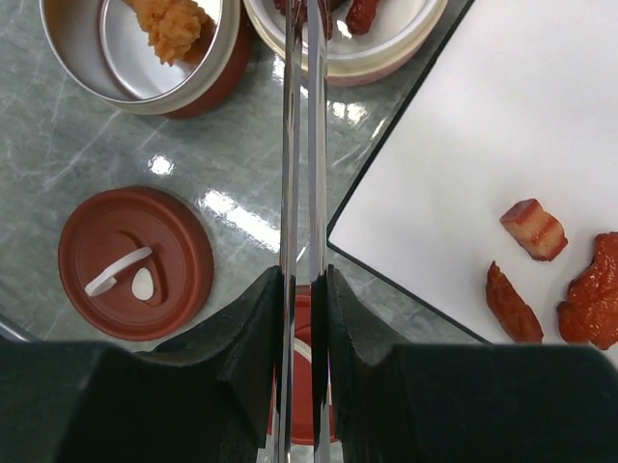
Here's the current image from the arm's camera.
Could you estimate how far pixel (508, 275) is from the camera? Use a full sentence.
From the viewpoint of this photo, pixel (508, 275) is 24.5 cm away.
For my depth test, please say which of pixel (426, 326) and pixel (258, 290) is the farther object. Use a full sentence.
Of pixel (426, 326) and pixel (258, 290), the one farther from the camera is pixel (426, 326).
Range to pixel (181, 122)? Use a full sentence.
The camera is separated from pixel (181, 122) by 27.1 cm.
